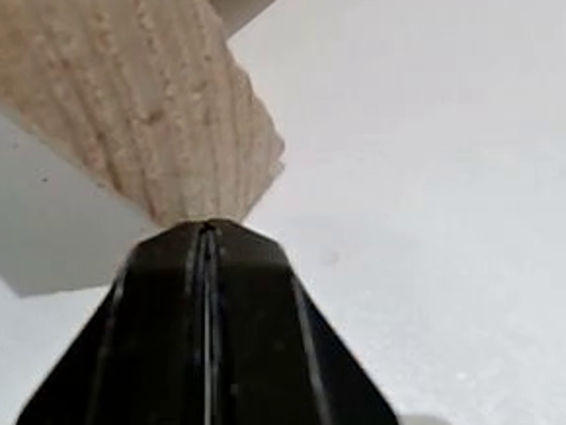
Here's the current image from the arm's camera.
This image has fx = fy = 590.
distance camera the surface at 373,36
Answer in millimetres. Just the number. 118
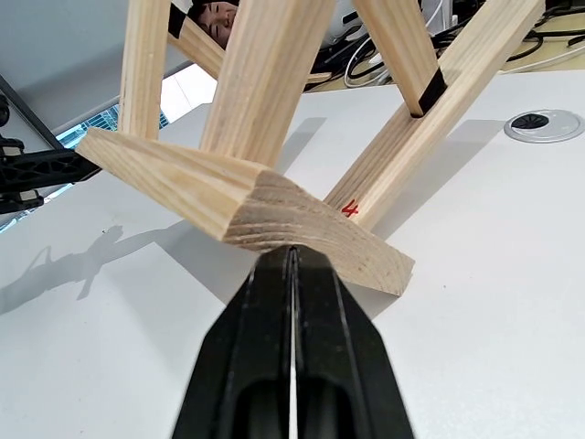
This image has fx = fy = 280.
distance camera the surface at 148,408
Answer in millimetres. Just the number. 177
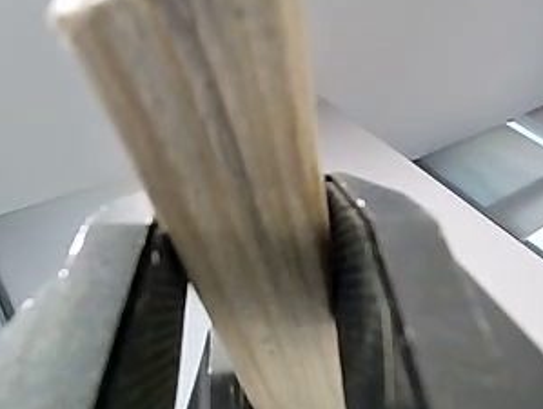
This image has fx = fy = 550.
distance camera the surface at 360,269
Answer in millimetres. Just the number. 73
